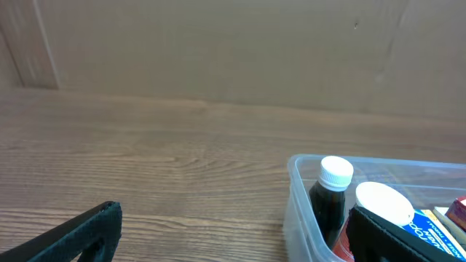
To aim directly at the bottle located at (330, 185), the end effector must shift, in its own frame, down.
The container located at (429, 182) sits 29.1 centimetres from the gripper's fingertips.
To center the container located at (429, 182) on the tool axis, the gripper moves 22.9 centimetres to the right and 10.1 centimetres down.
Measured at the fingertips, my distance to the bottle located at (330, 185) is 15.2 centimetres.
